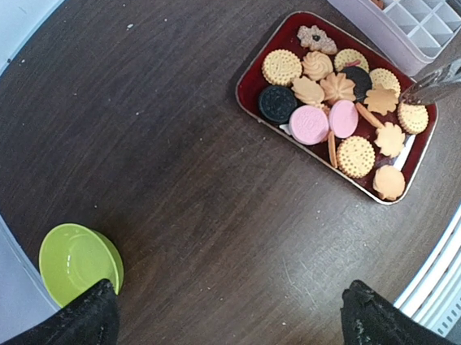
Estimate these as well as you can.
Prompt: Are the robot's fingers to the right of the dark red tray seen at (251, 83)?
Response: nope

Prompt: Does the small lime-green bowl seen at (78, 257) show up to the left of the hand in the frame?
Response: yep

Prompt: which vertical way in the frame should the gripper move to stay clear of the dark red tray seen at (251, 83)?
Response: down

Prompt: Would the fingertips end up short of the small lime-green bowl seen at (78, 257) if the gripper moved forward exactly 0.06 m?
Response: yep

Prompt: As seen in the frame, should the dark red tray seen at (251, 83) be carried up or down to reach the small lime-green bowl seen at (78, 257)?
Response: down

